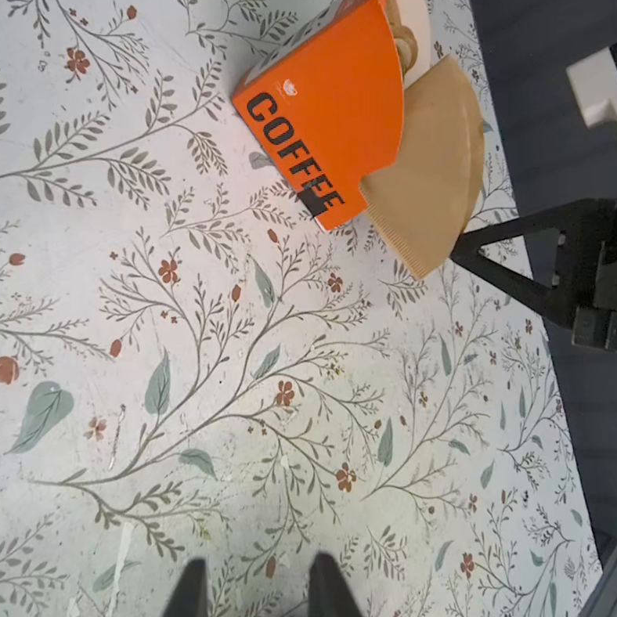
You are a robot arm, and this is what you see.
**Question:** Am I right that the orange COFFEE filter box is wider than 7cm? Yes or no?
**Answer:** yes

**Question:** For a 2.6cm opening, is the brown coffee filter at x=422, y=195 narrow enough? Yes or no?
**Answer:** no

